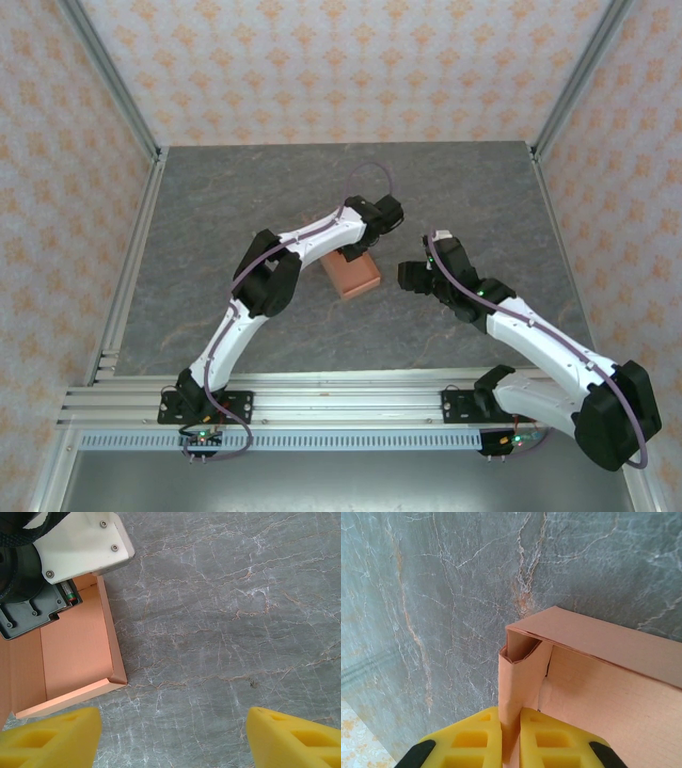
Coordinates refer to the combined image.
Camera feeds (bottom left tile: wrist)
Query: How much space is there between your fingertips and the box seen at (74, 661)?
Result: roughly 18.9 cm
